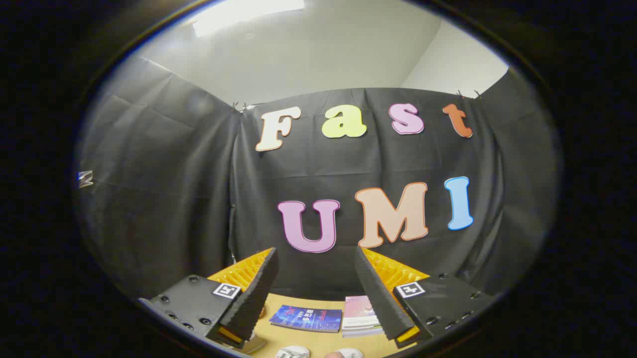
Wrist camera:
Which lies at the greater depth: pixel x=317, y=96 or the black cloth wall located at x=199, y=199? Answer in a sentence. As for pixel x=317, y=96 and the black cloth wall located at x=199, y=199, the farther away is pixel x=317, y=96.
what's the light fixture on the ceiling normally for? It lights up the room.
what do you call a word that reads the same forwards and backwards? a palindrome
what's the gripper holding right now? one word nothing
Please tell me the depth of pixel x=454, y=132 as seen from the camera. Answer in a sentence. From the lens, pixel x=454, y=132 is about 62.1 cm away.
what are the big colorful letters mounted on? a black cloth backdrop
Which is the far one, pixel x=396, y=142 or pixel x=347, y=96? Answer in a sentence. Of pixel x=396, y=142 and pixel x=347, y=96, the one farther from the camera is pixel x=347, y=96.
